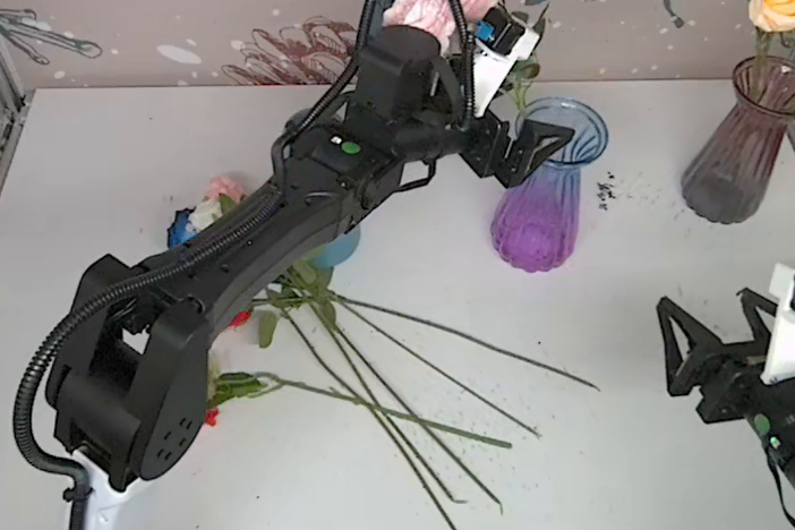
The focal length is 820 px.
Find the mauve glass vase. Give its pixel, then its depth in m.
(725, 180), 1.062 m
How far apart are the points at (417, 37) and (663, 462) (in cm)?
51.8
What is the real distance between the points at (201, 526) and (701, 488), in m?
0.53
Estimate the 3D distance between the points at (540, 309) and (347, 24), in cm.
50.1
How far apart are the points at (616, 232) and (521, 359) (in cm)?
24.5
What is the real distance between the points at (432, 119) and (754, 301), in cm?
32.3
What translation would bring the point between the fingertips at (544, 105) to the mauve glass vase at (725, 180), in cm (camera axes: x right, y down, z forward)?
28.5, 8.1, 23.0
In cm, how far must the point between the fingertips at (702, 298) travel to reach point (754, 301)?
4.4
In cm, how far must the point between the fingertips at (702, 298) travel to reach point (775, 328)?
10.7
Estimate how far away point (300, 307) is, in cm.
99.2
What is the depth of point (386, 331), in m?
0.99
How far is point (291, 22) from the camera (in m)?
1.22
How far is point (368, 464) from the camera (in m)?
0.88
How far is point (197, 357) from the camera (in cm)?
52.0
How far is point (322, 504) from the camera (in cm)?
87.4
